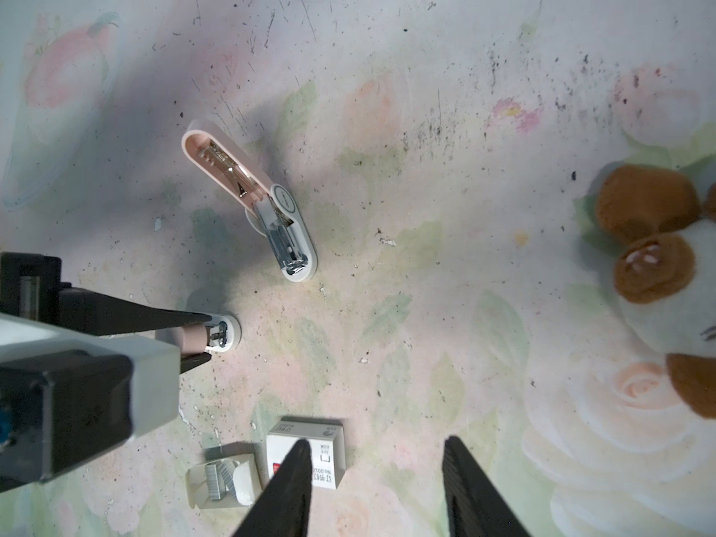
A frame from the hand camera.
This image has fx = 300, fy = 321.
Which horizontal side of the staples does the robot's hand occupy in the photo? Right
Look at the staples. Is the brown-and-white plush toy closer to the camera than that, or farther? Closer
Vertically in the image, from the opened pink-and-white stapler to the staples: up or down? Down
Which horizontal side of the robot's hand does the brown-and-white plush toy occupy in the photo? Right
